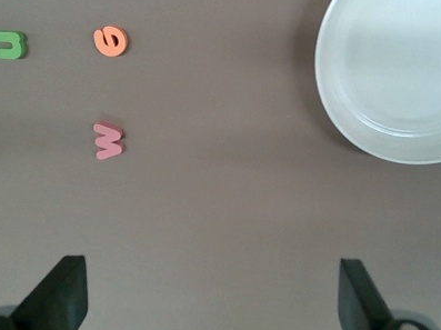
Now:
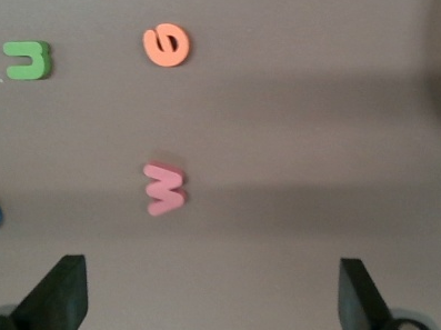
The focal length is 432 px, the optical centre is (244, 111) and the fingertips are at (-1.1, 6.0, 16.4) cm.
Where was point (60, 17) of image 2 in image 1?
[33, 15]
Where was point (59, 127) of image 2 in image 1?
[31, 93]
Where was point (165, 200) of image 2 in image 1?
[108, 149]
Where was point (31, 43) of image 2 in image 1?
[12, 33]
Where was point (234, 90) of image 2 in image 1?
[159, 74]
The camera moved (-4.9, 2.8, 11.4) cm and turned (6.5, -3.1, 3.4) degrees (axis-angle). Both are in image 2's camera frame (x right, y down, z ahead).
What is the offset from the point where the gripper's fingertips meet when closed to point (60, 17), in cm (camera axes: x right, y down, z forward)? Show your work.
Same point in image 1: (33, 15)
Lens distortion: small
Corrected for the turn = (33, 15) rotated by (-6.5, 3.1, -3.4) degrees = (61, 78)
Disparity in y = 78 - 17 = 61 px
Pixels from centre = 78 - 111 = -33 px
Depth = (focal length * move down - pixels from centre * move ahead) / disparity = (432 * 2.8 - (-33) * 11.4) / 61 = (1209.6 - (-376.2)) / 61 = 1585.8 / 61 = 26.0 cm
Right of the camera = (x - centre x) * depth / focal length = (60 - 244) * 26.0 / 432 = -11.1 cm
Down from the camera = (y - centre y) * depth / focal length = (17 - 111) * 26.0 / 432 = -5.7 cm
From the fingertips = (right, down, depth) - fingertips = (-11.1, -5.7, 26.0) - (-1.1, 6.0, 16.4) = (-10.0, -11.7, 9.6) cm
Would the fingertips close on that exact spot? no
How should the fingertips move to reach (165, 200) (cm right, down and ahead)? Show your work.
Same point in image 1: (108, 149)
Lens distortion: small
Corrected for the turn = (108, 149) rotated by (-6.5, 3.1, -3.4) degrees = (135, 206)
Disparity in x = 135 - 165 = -30 px
Pixels from centre = 135 - 244 = -109 px
Depth = (focal length * move right - pixels from centre * move ahead) / disparity = (432 * (-4.9) - (-109) * 11.4) / (-30) = (-2116.8 - (-1242.6)) / (-30) = -874.2 / (-30) = 29.1 cm
Right of the camera = (x - centre x) * depth / focal length = (165 - 244) * 29.1 / 432 = -5.3 cm
Down from the camera = (y - centre y) * depth / focal length = (200 - 111) * 29.1 / 432 = 6.0 cm
From the fingertips = (right, down, depth) - fingertips = (-5.3, 6.0, 29.1) - (-1.1, 6.0, 16.4) = (-4.2, 0.0, 12.7) cm
Would the fingertips close on that exact spot? no
